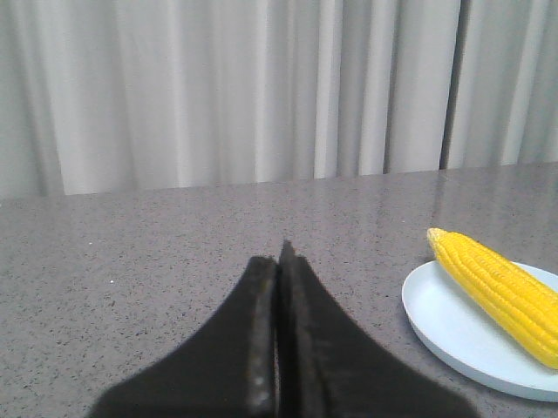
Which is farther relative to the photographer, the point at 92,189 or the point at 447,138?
the point at 447,138

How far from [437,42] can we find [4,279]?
712mm

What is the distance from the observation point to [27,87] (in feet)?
2.138

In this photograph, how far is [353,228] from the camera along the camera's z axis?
577 mm

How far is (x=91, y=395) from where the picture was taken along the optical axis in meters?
0.318

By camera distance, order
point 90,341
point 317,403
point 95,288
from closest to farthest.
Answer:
1. point 317,403
2. point 90,341
3. point 95,288

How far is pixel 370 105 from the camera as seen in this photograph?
749 millimetres

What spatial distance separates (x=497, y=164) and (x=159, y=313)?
2.355 feet

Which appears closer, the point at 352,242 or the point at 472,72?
the point at 352,242

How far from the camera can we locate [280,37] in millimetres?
685

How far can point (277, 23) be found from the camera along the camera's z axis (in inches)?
26.54

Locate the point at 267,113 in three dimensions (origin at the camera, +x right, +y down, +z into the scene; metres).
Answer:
(-0.021, -0.127, 0.712)

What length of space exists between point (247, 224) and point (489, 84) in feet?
1.746

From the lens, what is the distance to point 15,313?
0.410 m

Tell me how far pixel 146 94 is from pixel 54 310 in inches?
14.94

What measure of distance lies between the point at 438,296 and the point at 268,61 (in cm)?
44.1

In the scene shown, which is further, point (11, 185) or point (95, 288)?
point (11, 185)

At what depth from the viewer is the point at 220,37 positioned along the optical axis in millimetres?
680

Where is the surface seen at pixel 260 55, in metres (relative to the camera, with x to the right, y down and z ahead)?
(-0.031, -0.213, 0.679)

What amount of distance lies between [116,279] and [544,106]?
81.9 centimetres

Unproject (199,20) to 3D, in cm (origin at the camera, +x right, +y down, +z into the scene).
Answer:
(-12.3, -25.8, 65.6)

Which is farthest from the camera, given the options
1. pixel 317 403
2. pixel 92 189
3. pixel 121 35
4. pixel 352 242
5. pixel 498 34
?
pixel 498 34

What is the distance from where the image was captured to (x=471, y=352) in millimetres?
354
